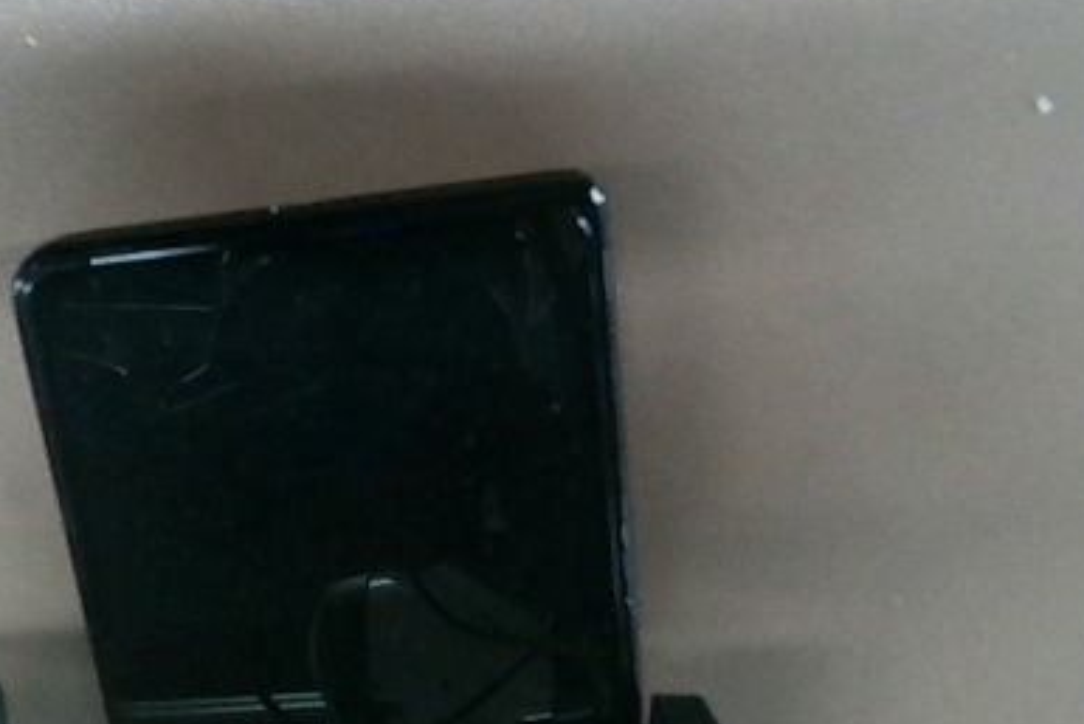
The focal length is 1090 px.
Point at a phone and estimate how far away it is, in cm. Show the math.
Pixel: (330, 429)
Edge pixels: (87, 619), (629, 579)
Size in pixels = sqrt((629 - 87)^2 + (619 - 579)^2) = 543 px
True size: about 6.9 cm
Distance from the camera = focal length * true size / size in pixels = 1090 * 6.9 / 543 = 13.9 cm
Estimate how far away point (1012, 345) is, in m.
0.14
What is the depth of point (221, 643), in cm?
13.9
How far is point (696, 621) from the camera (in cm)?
15.3
